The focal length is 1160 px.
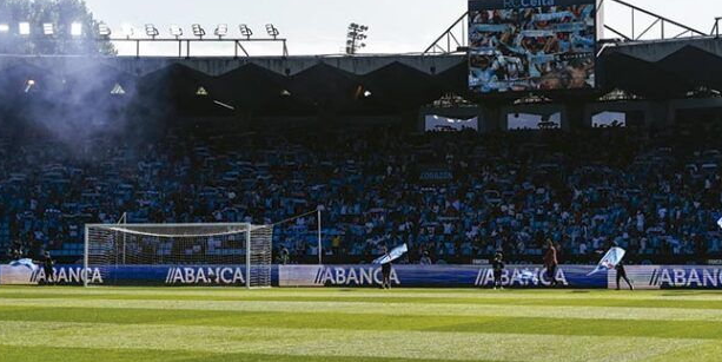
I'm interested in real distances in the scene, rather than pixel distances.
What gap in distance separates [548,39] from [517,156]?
772cm

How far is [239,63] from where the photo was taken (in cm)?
5274

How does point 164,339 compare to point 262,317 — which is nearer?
point 164,339

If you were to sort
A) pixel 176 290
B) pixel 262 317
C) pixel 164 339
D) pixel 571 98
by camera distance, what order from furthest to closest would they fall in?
pixel 571 98, pixel 176 290, pixel 262 317, pixel 164 339

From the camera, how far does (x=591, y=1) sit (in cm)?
4867

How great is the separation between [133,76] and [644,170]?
77.9 ft

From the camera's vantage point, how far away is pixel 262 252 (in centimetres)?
4607

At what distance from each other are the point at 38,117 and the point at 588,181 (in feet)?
93.4

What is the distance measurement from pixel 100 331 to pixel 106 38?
37.4 meters

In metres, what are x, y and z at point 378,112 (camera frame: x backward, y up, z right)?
(-60.86, 3.56, 0.94)

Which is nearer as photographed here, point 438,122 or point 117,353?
point 117,353

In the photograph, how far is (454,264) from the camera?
152 ft

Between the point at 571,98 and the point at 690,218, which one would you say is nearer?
the point at 690,218

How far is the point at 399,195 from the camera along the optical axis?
5421 centimetres

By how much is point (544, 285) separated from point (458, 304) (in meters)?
12.6

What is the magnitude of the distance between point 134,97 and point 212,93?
14.6ft

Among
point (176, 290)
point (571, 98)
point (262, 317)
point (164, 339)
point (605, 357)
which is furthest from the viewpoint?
point (571, 98)

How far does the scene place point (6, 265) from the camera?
47.8m

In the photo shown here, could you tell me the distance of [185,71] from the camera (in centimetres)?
5375

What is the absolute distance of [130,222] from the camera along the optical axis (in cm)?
5631

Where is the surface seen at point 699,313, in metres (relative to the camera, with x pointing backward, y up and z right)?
(-24.52, -2.84, 7.25)

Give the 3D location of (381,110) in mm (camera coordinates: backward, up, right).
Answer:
(-60567, 3669, 1055)

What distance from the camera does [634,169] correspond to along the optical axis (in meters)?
52.0
